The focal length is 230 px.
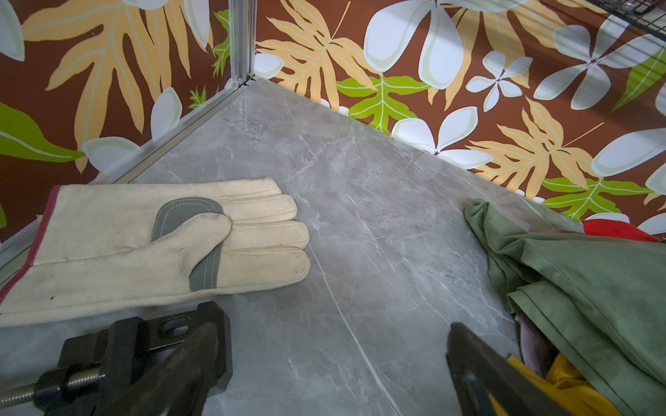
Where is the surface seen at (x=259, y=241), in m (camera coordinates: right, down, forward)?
(-0.082, 0.039, 0.266)

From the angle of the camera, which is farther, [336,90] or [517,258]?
[336,90]

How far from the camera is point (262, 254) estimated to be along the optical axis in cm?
25.3

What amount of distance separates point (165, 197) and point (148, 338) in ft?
0.469

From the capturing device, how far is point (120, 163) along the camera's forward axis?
1.094 feet

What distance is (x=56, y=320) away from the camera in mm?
183

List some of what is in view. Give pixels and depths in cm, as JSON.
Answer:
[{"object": "cream work glove", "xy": [144, 244], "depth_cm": 22.8}]

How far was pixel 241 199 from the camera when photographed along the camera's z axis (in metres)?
0.289

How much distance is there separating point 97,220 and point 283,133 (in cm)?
26.7

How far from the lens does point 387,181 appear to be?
414 mm

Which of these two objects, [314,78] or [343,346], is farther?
[314,78]

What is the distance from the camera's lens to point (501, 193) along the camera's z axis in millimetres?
503

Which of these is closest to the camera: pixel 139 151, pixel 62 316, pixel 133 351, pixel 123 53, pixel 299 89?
pixel 133 351

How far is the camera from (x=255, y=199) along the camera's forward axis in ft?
0.960

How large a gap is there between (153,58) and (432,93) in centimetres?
47.6

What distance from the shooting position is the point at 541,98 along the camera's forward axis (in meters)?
0.429

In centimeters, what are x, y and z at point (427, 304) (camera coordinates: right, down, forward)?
(12.1, 11.7, 29.3)

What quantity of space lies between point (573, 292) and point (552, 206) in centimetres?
41.8
